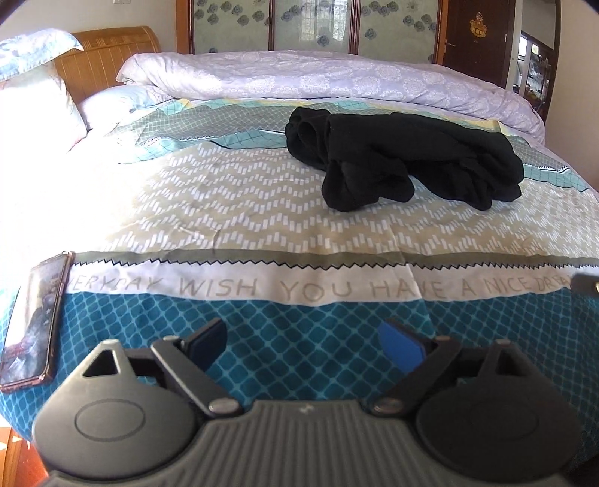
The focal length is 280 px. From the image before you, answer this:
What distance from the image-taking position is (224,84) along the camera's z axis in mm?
806

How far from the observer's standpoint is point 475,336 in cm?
17.5

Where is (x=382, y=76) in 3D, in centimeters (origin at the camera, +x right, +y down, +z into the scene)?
(27.7, -65.1, 83.1)

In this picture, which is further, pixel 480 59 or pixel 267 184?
pixel 480 59

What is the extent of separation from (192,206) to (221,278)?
0.422ft

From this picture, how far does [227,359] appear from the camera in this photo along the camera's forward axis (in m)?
0.16

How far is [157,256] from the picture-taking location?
0.751 feet

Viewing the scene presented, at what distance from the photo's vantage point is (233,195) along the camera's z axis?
0.32 metres

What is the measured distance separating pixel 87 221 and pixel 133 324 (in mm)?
199

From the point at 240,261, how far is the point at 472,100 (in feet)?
3.56

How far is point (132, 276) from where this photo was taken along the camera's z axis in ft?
0.68

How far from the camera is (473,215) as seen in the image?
311 millimetres

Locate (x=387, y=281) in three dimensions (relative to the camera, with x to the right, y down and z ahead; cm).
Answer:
(6.5, 1.9, 21.7)

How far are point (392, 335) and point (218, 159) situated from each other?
0.38 metres

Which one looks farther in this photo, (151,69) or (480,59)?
(480,59)

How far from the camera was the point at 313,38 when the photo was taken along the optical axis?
5.203 feet

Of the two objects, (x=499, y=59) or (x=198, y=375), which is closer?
(x=198, y=375)

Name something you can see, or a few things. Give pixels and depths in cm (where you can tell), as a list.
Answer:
- wooden headboard [109,56]: 81.1 cm
- rolled lilac duvet [337,79]: 82.7 cm
- phone [36,322]
- patterned bedspread [243,210]: 29.2 cm
- dark door [479,41]
